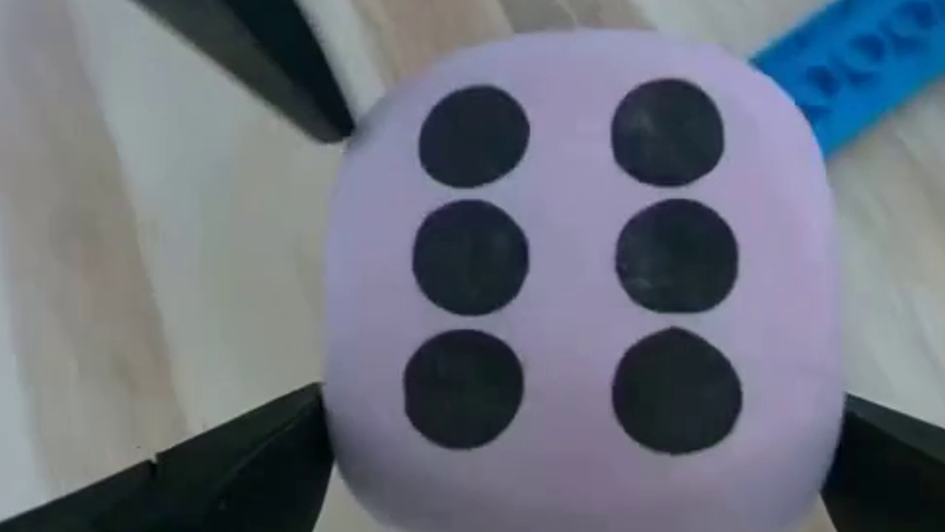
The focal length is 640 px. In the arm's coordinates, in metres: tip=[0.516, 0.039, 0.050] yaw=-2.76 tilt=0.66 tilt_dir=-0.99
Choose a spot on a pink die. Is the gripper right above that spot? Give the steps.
Pink die: pixel (585, 367)
Going straight down, the gripper lands at: (580, 411)
Error right in the image ≈ 0.002 m
Error up in the image ≈ 0.003 m
Image right, in the arm's axes = (cos(yaw), sin(yaw)) = (cos(-2.76), sin(-2.76)) = (-0.928, -0.372)
Image up, in the arm's axes = (-sin(yaw), cos(yaw)) = (0.372, -0.928)
Move = error right × image right + error up × image up = 0.002 × (-0.928, -0.372) + 0.003 × (0.372, -0.928) = (-0.001, -0.004) m
Goal = tip + move = (0.516, 0.039) + (-0.001, -0.004) = (0.515, 0.035) m
Length of the move = √((-0.001)² + (-0.004)²) = 0.004 m
Lined up (within 0.02 m)? 0.004 < 0.02, so yes
